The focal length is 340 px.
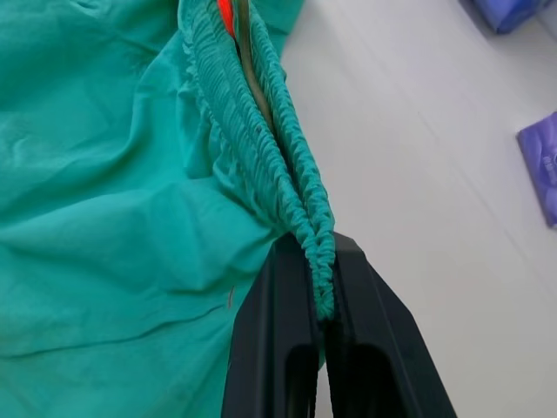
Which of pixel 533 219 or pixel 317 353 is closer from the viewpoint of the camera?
pixel 317 353

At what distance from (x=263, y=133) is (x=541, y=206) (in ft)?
1.337

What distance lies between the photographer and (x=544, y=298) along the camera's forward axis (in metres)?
0.330

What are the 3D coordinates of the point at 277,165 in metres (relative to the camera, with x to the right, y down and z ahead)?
(0.001, -0.011, 0.084)

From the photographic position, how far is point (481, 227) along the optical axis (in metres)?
0.328

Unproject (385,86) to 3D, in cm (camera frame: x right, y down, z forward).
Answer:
(11.1, -12.1, 34.1)

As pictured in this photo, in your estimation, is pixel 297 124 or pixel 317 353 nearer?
pixel 317 353

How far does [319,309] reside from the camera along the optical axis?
6.7 cm

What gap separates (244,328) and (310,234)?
0.93 inches

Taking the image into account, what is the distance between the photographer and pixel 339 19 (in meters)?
0.349

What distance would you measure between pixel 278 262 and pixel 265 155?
3.0 cm

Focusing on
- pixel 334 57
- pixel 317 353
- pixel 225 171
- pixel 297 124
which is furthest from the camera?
pixel 334 57

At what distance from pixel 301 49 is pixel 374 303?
0.295 meters

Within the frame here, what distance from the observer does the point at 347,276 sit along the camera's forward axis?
0.068 meters

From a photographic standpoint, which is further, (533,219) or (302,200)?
(533,219)

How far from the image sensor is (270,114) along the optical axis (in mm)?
93

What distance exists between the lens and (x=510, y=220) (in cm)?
35.0

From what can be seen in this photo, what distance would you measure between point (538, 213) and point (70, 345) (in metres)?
0.445

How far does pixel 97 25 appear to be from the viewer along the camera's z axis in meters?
0.191

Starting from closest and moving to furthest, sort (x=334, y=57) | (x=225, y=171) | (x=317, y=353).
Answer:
(x=317, y=353)
(x=225, y=171)
(x=334, y=57)

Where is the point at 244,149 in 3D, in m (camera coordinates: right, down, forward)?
(-0.009, -0.017, 0.101)

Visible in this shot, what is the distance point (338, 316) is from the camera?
6.3cm

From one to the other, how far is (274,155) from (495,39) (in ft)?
1.760
